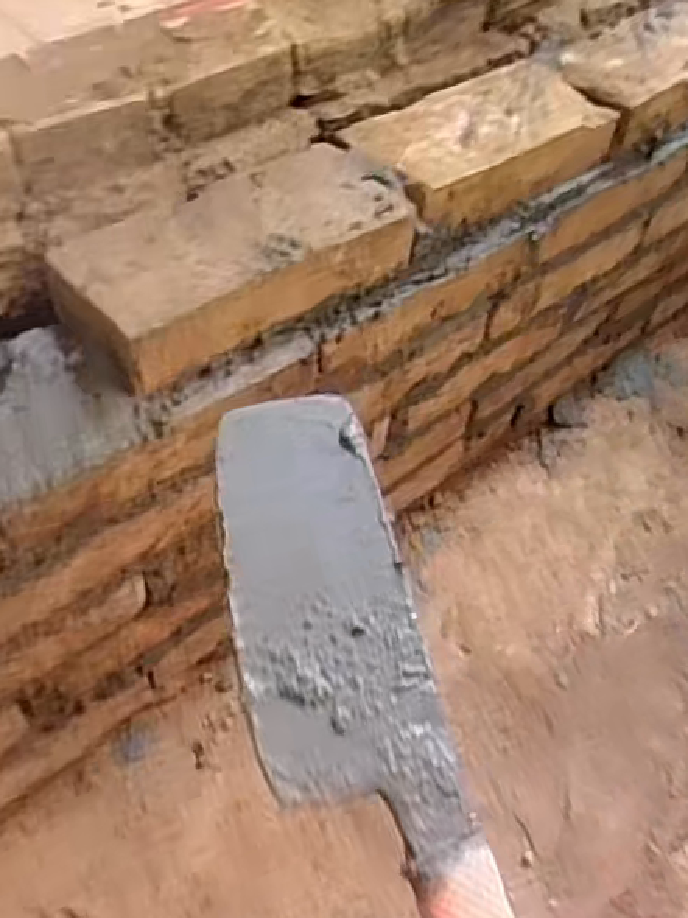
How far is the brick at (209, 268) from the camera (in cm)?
61.0
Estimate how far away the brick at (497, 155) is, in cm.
73.0
